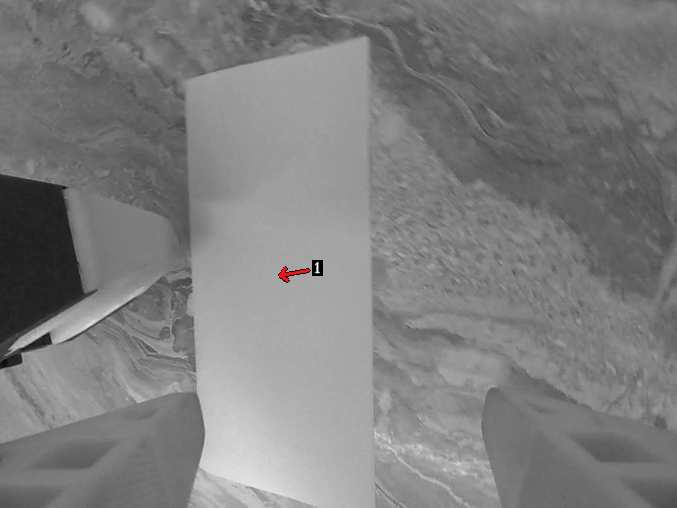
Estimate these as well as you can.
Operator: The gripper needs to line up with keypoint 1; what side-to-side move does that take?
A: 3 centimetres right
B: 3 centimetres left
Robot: B
